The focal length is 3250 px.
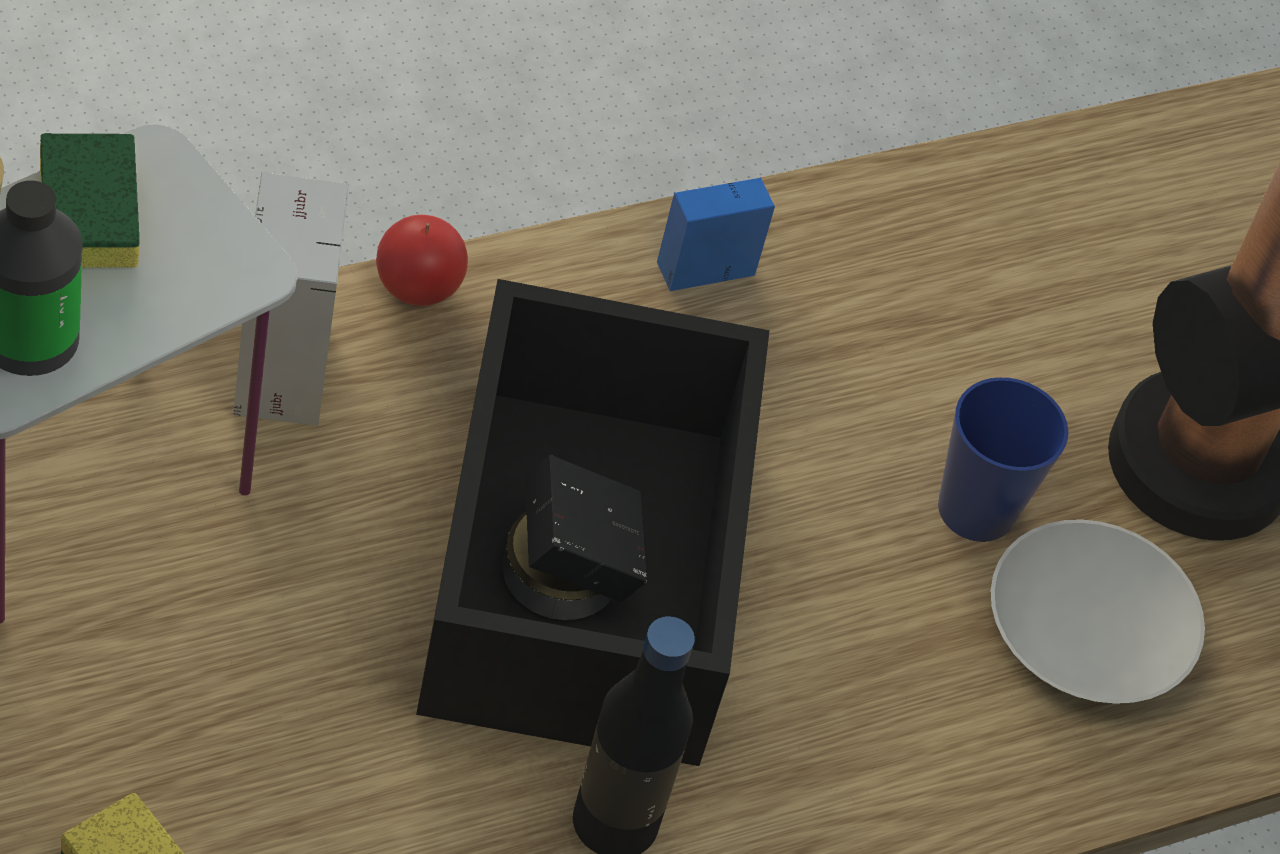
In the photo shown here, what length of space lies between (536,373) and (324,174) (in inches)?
54.82

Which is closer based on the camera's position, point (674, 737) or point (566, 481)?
point (674, 737)

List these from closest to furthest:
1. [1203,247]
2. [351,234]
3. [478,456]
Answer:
1. [478,456]
2. [1203,247]
3. [351,234]

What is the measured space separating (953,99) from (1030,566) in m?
1.656

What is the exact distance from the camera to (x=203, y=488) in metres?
2.338

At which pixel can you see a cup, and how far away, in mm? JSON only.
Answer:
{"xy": [998, 455], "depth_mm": 2429}

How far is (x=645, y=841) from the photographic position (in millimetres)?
2202

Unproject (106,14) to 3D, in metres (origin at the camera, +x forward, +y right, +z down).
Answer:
(3.835, -0.629, -0.486)

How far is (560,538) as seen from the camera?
7.336 feet

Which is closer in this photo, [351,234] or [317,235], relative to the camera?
[317,235]

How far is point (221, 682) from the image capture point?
2243mm

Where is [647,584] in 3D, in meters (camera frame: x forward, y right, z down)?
(2.345, 0.005, 0.114)

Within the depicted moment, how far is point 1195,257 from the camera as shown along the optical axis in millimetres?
2625

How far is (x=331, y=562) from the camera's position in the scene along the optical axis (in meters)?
2.317

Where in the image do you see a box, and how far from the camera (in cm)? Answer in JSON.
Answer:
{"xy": [309, 309], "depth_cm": 227.9}

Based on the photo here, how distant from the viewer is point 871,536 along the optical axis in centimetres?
240.6

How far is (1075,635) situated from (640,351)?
37.9cm

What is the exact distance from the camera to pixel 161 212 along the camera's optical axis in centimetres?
217.4

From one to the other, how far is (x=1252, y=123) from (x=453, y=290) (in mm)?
727
